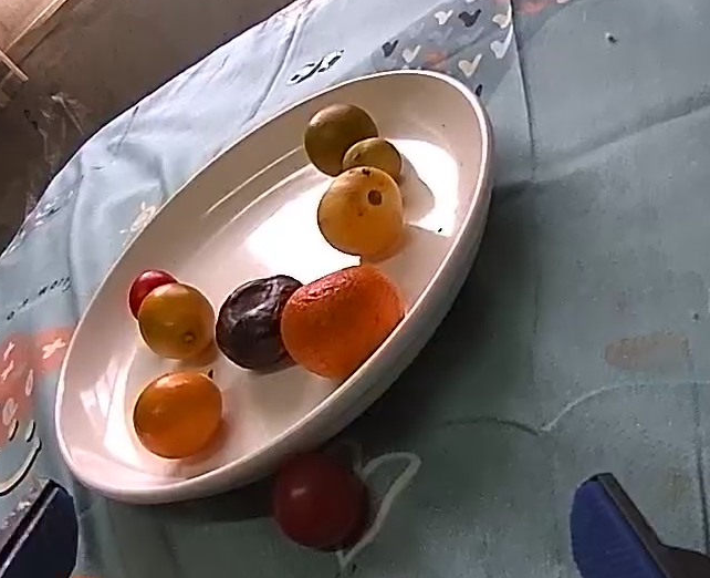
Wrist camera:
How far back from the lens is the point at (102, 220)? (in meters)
Estimated at 0.533m.

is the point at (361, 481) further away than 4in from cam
Yes.

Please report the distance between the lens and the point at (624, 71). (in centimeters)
Roughly 27.0cm.

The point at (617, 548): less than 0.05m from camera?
No.

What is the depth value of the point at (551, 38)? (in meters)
That's 0.313m.

